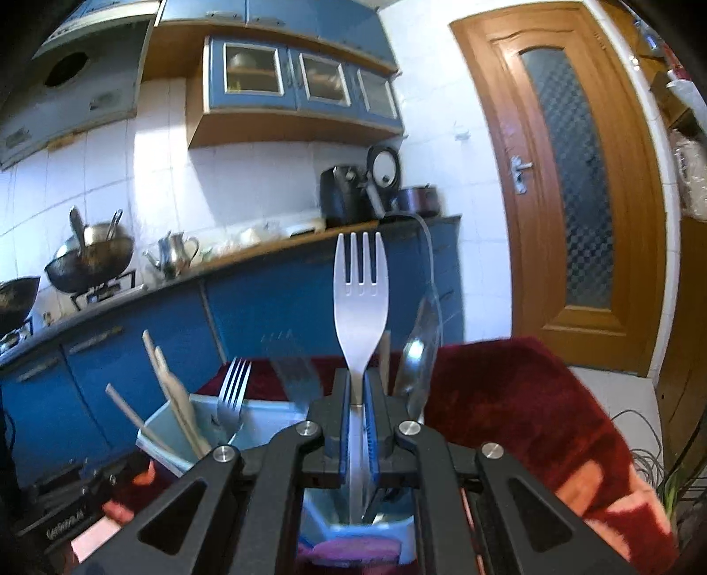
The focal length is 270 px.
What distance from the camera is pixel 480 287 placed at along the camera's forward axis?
1.353 meters

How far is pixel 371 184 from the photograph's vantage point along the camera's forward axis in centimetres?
105.3

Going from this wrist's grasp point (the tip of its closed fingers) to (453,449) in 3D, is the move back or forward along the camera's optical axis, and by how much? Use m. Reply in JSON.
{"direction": "back", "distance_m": 0.057}

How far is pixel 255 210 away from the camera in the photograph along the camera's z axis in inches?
43.27

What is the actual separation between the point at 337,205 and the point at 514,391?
100.7 centimetres

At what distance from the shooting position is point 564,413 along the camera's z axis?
0.204 m

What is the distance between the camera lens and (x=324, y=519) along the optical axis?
103 millimetres

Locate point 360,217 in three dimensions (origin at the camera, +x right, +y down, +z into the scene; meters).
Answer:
(0.025, -0.373, 1.096)

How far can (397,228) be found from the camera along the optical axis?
3.145ft

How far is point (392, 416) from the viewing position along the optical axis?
8.7 centimetres

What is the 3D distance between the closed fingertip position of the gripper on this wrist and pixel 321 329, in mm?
662

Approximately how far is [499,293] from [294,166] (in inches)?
48.62

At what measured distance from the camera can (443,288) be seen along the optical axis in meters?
1.271

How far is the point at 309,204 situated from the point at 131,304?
1032mm

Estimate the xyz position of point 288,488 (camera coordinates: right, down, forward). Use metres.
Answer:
(-0.016, 0.043, 0.052)

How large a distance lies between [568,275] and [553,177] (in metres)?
0.458

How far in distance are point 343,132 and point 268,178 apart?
450mm

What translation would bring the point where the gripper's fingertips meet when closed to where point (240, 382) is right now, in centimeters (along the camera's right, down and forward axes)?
(-8.2, 1.7, 4.6)

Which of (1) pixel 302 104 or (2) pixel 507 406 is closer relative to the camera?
(2) pixel 507 406

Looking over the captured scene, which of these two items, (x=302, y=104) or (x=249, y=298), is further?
(x=302, y=104)

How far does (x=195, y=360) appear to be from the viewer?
537 millimetres

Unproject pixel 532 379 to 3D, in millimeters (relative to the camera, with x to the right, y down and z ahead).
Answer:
(221, 90, 275)

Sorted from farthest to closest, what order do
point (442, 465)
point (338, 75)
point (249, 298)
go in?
point (338, 75) → point (249, 298) → point (442, 465)

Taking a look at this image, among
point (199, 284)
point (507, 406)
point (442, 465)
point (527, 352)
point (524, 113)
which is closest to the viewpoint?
point (442, 465)

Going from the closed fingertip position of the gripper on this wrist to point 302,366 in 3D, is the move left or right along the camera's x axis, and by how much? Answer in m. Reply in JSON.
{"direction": "left", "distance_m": 0.030}

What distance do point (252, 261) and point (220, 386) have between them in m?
0.326

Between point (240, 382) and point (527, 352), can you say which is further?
point (527, 352)
